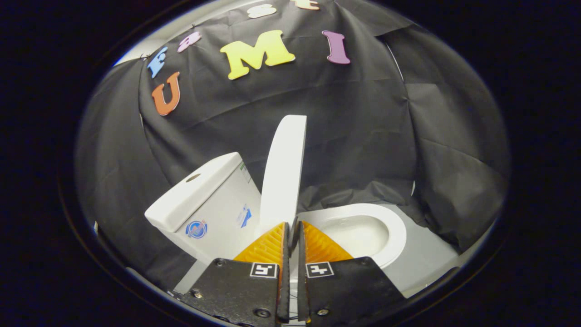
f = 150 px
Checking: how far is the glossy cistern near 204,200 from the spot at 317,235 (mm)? 265
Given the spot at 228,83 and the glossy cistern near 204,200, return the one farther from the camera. spot at 228,83
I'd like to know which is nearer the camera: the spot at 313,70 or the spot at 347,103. spot at 313,70
